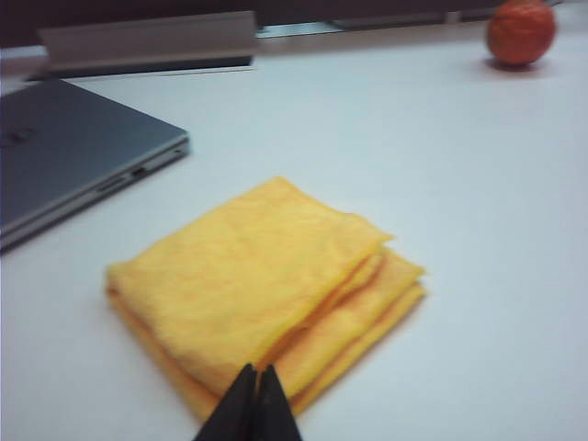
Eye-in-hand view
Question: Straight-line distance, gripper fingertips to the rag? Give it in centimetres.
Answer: 14.8 centimeters

